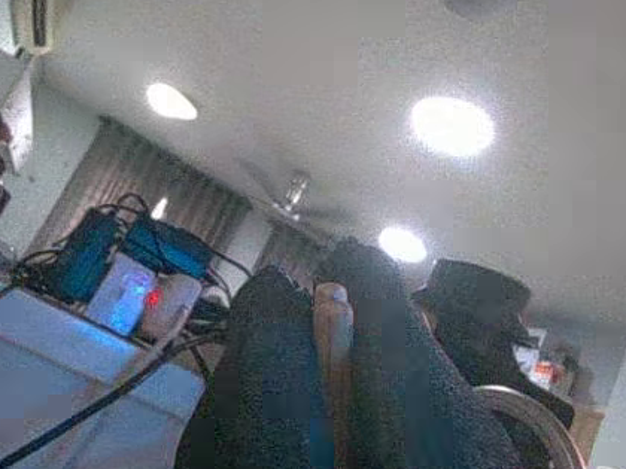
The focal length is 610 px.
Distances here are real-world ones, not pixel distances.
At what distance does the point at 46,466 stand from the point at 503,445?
44.4 centimetres

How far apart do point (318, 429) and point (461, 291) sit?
0.780m

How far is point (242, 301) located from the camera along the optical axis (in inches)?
3.38

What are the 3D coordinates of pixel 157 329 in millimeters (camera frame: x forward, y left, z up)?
(473, 125, -77)

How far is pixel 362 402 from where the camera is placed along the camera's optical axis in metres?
0.069

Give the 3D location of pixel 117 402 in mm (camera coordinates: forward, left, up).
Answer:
(452, 152, -131)

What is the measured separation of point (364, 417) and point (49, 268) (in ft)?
1.570

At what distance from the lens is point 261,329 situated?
0.077 m

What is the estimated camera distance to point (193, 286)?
1.597 feet

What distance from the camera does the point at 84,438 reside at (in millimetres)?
434

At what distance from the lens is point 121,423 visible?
45.0cm

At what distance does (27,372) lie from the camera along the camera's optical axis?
42.3cm

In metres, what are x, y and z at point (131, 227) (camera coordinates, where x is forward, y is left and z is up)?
(0.516, 0.158, 0.006)

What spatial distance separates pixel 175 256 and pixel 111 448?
16.6cm

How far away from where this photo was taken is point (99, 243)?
1.663 ft

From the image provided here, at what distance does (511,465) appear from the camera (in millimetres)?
61
